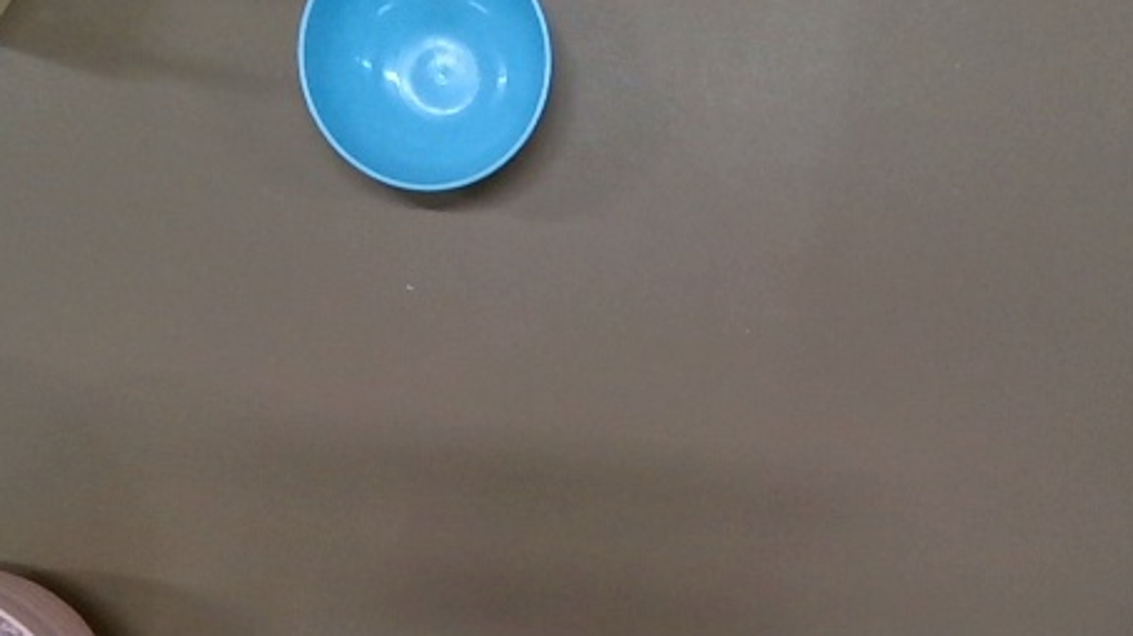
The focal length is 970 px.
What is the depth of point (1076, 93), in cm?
55.5
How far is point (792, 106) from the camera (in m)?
0.560
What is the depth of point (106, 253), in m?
0.587
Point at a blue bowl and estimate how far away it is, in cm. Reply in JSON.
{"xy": [423, 33], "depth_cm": 54.5}
